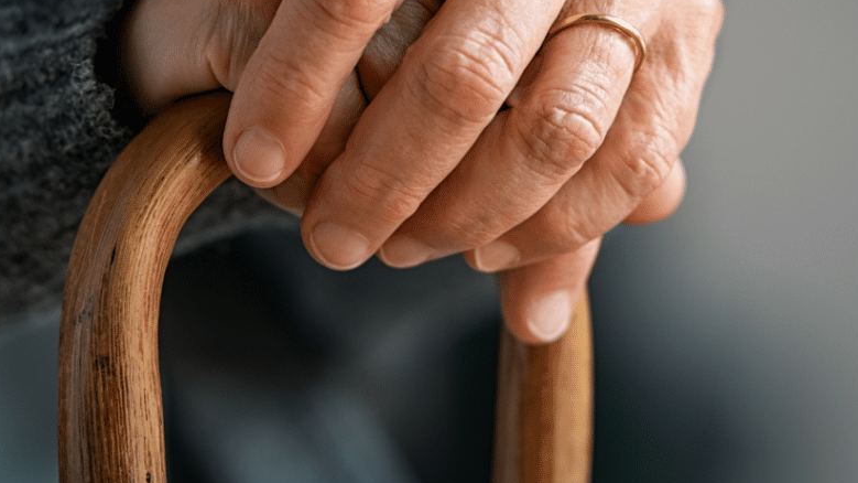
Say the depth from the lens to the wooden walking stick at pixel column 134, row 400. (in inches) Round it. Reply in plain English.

From the viewpoint of this photo, the wooden walking stick at pixel column 134, row 400 is 12in away.

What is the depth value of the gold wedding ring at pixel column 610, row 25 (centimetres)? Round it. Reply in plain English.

In this image, the depth of the gold wedding ring at pixel column 610, row 25 is roughly 32cm.

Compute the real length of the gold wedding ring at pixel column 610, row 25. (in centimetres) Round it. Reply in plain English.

The object referred to as the gold wedding ring at pixel column 610, row 25 is roughly 2cm long.

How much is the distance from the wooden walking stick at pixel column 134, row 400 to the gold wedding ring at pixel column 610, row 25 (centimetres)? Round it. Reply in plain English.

A string stretched from the wooden walking stick at pixel column 134, row 400 to the gold wedding ring at pixel column 610, row 25 would measure 13cm.

